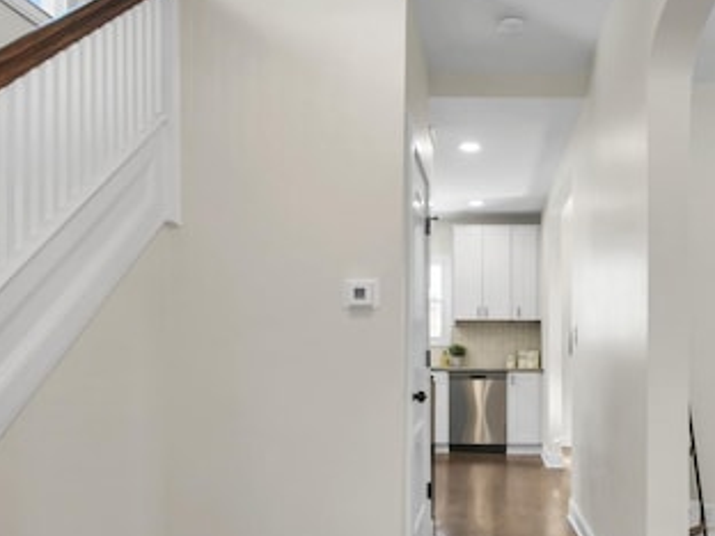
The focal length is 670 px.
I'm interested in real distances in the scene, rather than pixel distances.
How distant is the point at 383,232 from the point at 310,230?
31 centimetres

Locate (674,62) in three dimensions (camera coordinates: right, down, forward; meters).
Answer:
(1.15, -0.74, 2.33)

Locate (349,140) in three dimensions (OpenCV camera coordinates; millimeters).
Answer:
(-14, -520, 2866)

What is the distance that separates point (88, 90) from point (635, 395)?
7.49 feet

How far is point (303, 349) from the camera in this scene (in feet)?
9.33

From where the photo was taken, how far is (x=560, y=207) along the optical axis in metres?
5.87

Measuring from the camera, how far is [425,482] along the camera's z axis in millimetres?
3671

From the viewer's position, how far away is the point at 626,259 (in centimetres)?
276

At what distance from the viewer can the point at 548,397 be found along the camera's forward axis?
6.32 metres

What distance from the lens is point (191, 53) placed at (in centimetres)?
305

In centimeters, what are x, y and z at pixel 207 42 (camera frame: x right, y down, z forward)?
(-60, -94, 304)

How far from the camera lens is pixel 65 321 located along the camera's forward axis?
7.65ft

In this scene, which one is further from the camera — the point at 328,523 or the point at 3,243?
the point at 328,523

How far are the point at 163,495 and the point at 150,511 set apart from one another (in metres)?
0.11

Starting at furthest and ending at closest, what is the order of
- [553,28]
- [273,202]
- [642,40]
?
[553,28], [273,202], [642,40]

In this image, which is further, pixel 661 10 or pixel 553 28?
pixel 553 28

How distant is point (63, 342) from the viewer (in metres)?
2.31

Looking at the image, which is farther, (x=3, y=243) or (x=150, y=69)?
(x=150, y=69)

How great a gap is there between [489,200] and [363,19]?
4.28 meters

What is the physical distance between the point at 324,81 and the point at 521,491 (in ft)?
11.9

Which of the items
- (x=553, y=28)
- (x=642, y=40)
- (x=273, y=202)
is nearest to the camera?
(x=642, y=40)

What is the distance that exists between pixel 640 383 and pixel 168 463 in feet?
6.39

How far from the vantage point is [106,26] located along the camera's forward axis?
8.69 ft
